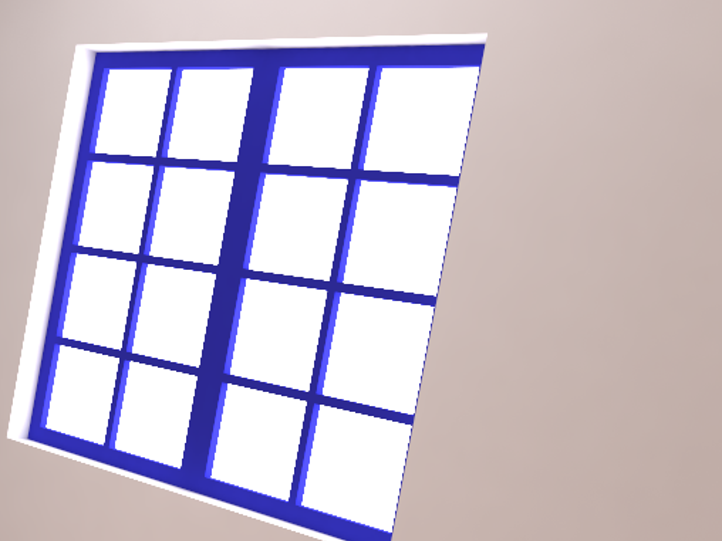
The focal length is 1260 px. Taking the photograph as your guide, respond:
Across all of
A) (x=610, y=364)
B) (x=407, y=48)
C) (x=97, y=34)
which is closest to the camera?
(x=610, y=364)

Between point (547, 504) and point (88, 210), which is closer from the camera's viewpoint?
point (547, 504)

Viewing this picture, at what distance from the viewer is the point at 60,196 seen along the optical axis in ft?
14.8

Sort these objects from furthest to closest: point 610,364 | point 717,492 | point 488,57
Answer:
1. point 488,57
2. point 610,364
3. point 717,492

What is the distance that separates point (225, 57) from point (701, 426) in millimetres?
2029

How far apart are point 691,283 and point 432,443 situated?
0.79 metres

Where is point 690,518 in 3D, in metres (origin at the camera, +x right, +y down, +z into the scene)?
(0.74, 0.56, 2.91)

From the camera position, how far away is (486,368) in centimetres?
328

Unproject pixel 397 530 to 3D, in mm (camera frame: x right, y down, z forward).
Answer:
(98, 697, 3363)

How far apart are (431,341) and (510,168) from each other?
1.63 feet

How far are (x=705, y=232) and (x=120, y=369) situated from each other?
6.81 ft

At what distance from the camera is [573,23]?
3.30m

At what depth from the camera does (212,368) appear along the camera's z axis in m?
3.99

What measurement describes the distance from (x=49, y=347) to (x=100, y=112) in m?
0.87

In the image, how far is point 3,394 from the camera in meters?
4.46

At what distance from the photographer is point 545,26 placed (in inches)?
132

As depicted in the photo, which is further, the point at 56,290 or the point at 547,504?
the point at 56,290

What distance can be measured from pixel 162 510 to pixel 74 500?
1.40ft

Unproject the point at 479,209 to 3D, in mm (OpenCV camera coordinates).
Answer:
(307, -157, 3375)

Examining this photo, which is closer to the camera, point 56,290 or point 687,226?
point 687,226

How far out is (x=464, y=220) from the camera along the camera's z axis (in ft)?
11.1

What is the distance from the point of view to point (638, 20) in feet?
10.5

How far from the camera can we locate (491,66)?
3.43m
